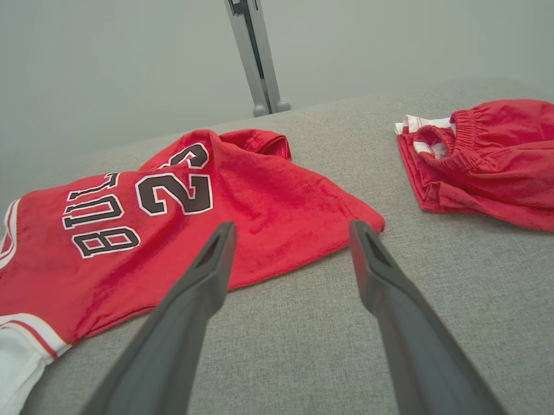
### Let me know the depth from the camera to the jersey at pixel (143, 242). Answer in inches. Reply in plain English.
Relative to the camera, the jersey at pixel (143, 242) sits at a depth of 10.8 in.

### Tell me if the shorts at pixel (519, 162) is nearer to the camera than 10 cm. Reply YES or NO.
NO

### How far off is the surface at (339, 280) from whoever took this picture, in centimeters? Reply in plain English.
The surface at (339, 280) has a depth from the camera of 22.7 cm.

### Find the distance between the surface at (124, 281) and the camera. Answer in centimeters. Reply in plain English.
Along the camera's viewing axis, the surface at (124, 281) is 26.1 cm out.

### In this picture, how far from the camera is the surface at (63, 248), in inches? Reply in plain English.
The surface at (63, 248) lies at roughly 11.0 in from the camera.

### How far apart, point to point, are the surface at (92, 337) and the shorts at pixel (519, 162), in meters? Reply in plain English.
The vector from the surface at (92, 337) to the shorts at pixel (519, 162) has a length of 0.372 m.

